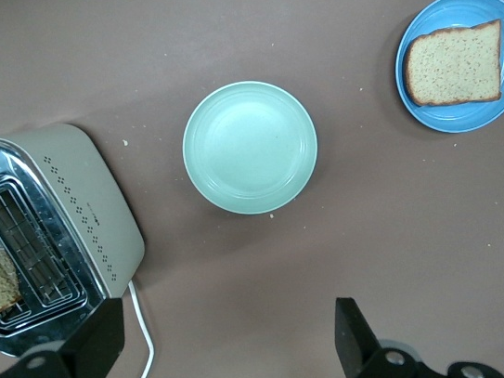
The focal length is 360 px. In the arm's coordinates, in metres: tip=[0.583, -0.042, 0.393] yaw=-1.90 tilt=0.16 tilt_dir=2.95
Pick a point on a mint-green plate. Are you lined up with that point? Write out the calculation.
Mint-green plate: pixel (249, 141)
Where the gripper would land: (240, 145)
Offset right in the image ≈ 0.014 m
Offset up in the image ≈ 0.006 m
Image right, in the arm's axes = (cos(yaw), sin(yaw)) = (cos(-1.90), sin(-1.90)) = (-0.323, -0.946)
Image up, in the arm's axes = (-sin(yaw), cos(yaw)) = (0.946, -0.323)
Move = offset right × image right + offset up × image up = 0.014 × (-0.323, -0.946) + 0.006 × (0.946, -0.323) = (0.001, -0.015) m
Goal = tip + move = (0.583, -0.042) + (0.001, -0.015) = (0.584, -0.057) m
Length of the move = √(0.001² + (-0.015)²) = 0.015 m
Lined up (within 0.02 m)? 0.015 < 0.02, so yes
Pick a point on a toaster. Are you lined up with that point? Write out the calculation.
Toaster: pixel (41, 192)
Where the gripper would land: (240, 145)
Offset right in the image ≈ -0.207 m
Offset up in the image ≈ -0.012 m
Image right, in the arm's axes = (cos(yaw), sin(yaw)) = (cos(-1.90), sin(-1.90)) = (-0.323, -0.946)
Image up, in the arm's axes = (-sin(yaw), cos(yaw)) = (0.946, -0.323)
Move = offset right × image right + offset up × image up = -0.207 × (-0.323, -0.946) + (-0.012) × (0.946, -0.323) = (0.056, 0.200) m
Goal = tip + move = (0.583, -0.042) + (0.056, 0.200) = (0.639, 0.158) m
Length of the move = √(0.056² + 0.200²) = 0.208 m
Lined up (within 0.02 m)? 0.208 ≥ 0.02, so no
